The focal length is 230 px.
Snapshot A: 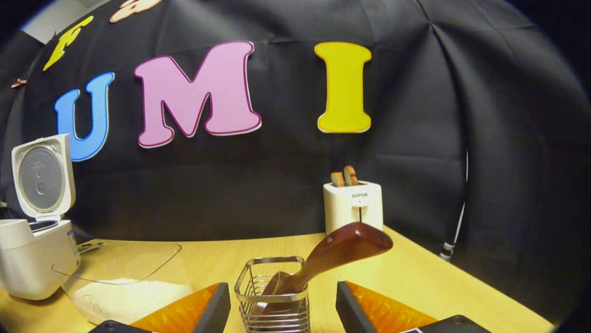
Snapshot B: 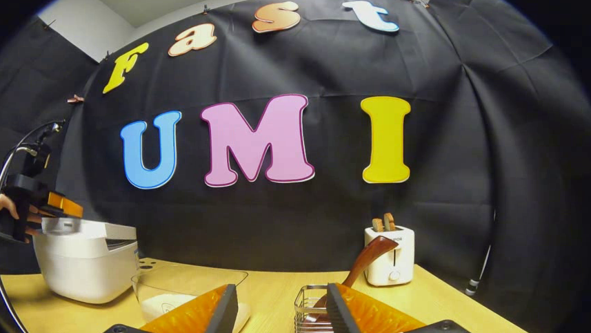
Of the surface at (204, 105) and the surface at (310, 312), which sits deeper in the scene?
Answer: It's the surface at (204, 105).
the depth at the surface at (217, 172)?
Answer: Estimated at 0.711 meters.
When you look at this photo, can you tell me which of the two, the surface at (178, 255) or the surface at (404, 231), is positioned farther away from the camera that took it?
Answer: The surface at (178, 255) is deeper.
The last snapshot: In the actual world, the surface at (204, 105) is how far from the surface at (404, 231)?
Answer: Estimated: 0.796 meters.
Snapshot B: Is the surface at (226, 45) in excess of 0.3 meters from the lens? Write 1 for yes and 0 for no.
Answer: 1
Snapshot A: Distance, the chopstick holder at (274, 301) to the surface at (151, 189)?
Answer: About 0.595 meters, straight-line.
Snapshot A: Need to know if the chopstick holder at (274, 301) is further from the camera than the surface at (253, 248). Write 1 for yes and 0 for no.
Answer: 0
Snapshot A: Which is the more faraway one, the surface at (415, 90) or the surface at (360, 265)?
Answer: The surface at (415, 90) is farther.
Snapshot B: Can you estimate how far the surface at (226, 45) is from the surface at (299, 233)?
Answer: It's about 0.883 meters.
